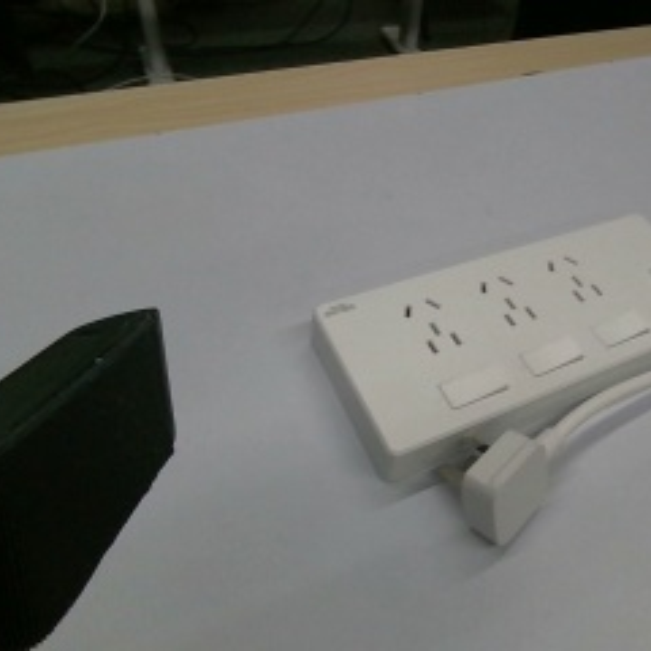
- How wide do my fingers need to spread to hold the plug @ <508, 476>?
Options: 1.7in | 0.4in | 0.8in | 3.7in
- 1.7in
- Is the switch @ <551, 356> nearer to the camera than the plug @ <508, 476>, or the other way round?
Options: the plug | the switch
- the plug
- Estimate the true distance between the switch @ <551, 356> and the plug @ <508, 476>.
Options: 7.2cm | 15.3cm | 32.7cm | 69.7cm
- 7.2cm
